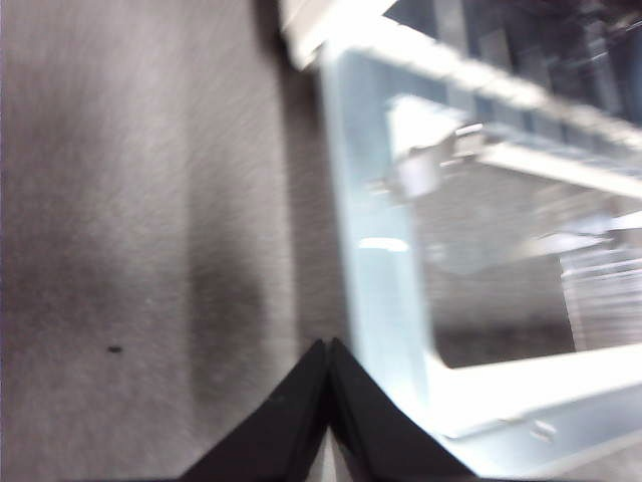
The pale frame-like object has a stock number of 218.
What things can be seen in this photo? A mottled grey-brown surface, a pale shiny frame-like object, and dark gripper tips.
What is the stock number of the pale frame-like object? 218
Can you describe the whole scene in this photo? A mottled grey-brown surface fills the left side, and a pale, shiny frame-like object with an open middle is on the right. The dark tips of the gripper show at the bottom, and much of the right side is blurry.
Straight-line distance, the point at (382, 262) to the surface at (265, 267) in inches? About 2.0 inches
